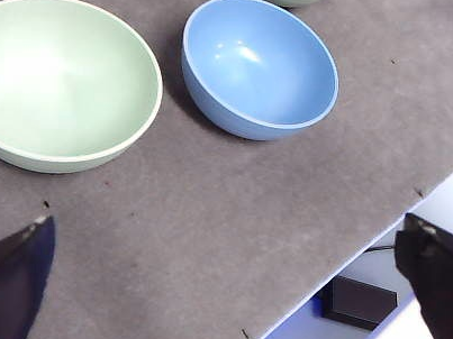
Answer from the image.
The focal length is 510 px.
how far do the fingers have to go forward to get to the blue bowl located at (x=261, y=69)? The blue bowl located at (x=261, y=69): 35.5 cm.
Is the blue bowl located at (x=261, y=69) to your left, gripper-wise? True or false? False.
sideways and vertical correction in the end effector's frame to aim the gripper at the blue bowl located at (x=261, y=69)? The gripper should go 3.1 cm to the right and 4.3 cm down.
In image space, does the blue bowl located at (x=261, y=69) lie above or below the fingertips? In the shot, the blue bowl located at (x=261, y=69) is above the fingertips.
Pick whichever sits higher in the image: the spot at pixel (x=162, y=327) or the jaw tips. In the image, the jaw tips appear higher than the spot at pixel (x=162, y=327).
